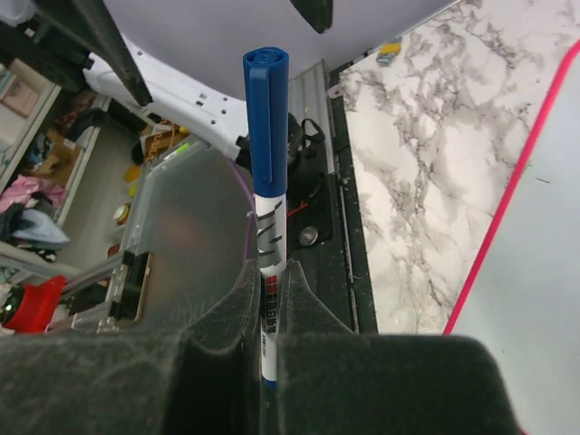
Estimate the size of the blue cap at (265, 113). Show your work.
Real size: about 4.2 cm
Edges: (265, 47), (265, 197)
Apparent size = 197 - 47 = 150 px
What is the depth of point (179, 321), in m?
0.592
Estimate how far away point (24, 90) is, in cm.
199.0
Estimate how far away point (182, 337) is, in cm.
3.5
